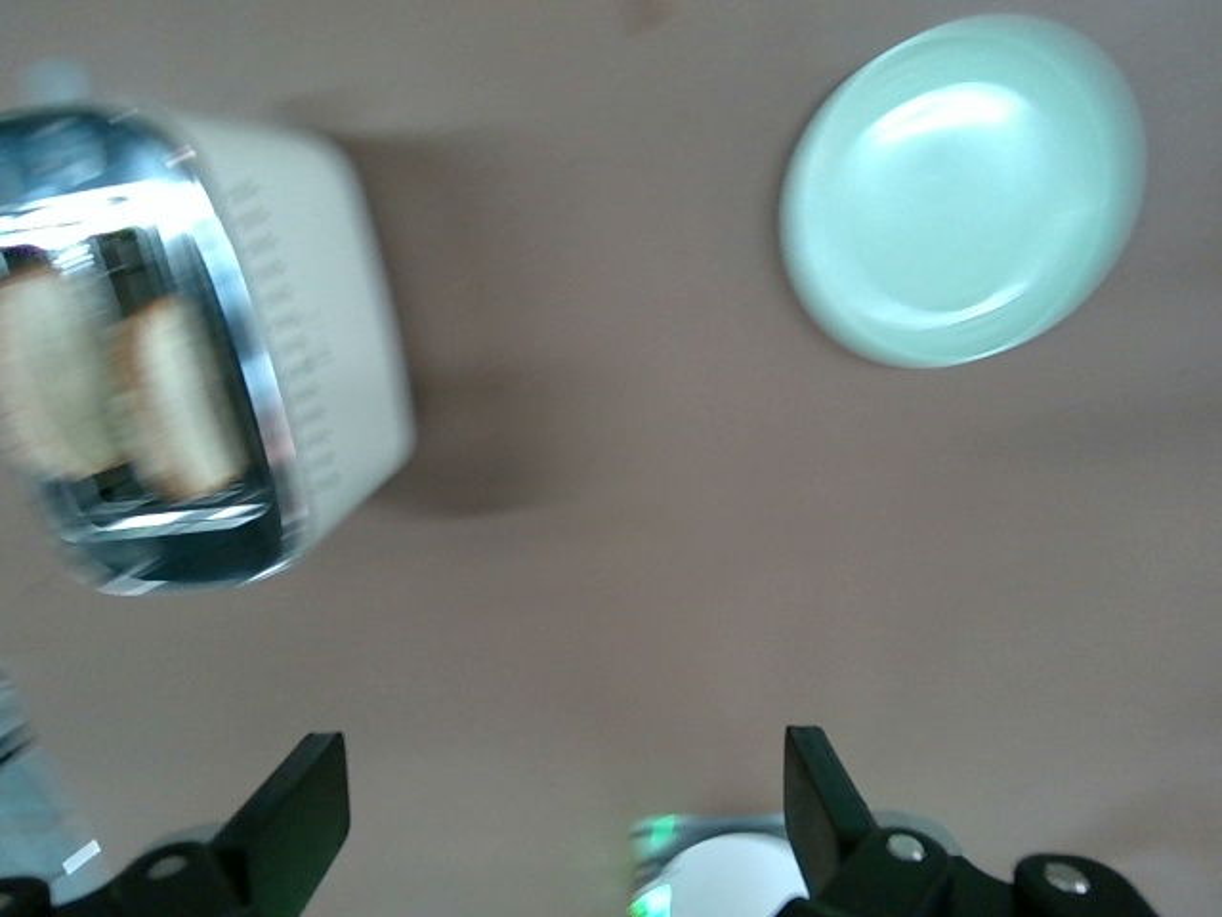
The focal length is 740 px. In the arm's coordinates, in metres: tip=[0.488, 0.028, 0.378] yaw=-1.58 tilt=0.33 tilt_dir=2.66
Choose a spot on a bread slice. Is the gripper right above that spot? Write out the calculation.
Bread slice: at (184, 440)
Spot straight below the gripper: (685, 352)
Gap right in the image ≈ -0.227 m
Gap up in the image ≈ 0.002 m
Image right, in the arm's axes = (cos(yaw), sin(yaw)) = (cos(-1.58), sin(-1.58)) = (-0.009, -1.000)
Image up, in the arm's axes = (-sin(yaw), cos(yaw)) = (1.000, -0.009)
Move = gap right × image right + gap up × image up = -0.227 × (-0.009, -1.000) + 0.002 × (1.000, -0.009) = (0.004, 0.227) m
Goal = tip + move = (0.488, 0.028) + (0.004, 0.227) = (0.492, 0.255) m
Length of the move = √(0.004² + 0.227²) = 0.227 m
Lined up (within 0.02 m)? 0.227 ≥ 0.02, so no
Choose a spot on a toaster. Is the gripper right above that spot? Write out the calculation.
Toaster: at (205, 400)
Spot straight below the gripper: (685, 352)
Gap right in the image ≈ -0.224 m
Gap up in the image ≈ 0.018 m (measured in the arm's xy plane; from this camera angle, the point appears below the landing spot)
Image right, in the arm's axes = (cos(yaw), sin(yaw)) = (cos(-1.58), sin(-1.58)) = (-0.009, -1.000)
Image up, in the arm's axes = (-sin(yaw), cos(yaw)) = (1.000, -0.009)
Move = gap right × image right + gap up × image up = -0.224 × (-0.009, -1.000) + 0.018 × (1.000, -0.009) = (0.020, 0.224) m
Goal = tip + move = (0.488, 0.028) + (0.020, 0.224) = (0.508, 0.252) m
Length of the move = √(0.020² + 0.224²) = 0.225 m
Lined up (within 0.02 m)? 0.225 ≥ 0.02, so no
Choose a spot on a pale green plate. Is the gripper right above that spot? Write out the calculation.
Pale green plate: at (961, 195)
Spot straight below the gripper: (685, 352)
Gap right in the image ≈ 0.172 m
Gap up in the image ≈ 0.103 m
Image right, in the arm's axes = (cos(yaw), sin(yaw)) = (cos(-1.58), sin(-1.58)) = (-0.009, -1.000)
Image up, in the arm's axes = (-sin(yaw), cos(yaw)) = (1.000, -0.009)
Move = gap right × image right + gap up × image up = 0.172 × (-0.009, -1.000) + 0.103 × (1.000, -0.009) = (0.101, -0.173) m
Goal = tip + move = (0.488, 0.028) + (0.101, -0.173) = (0.589, -0.145) m
Length of the move = √(0.101² + (-0.173)²) = 0.200 m
Lined up (within 0.02 m)? 0.200 ≥ 0.02, so no
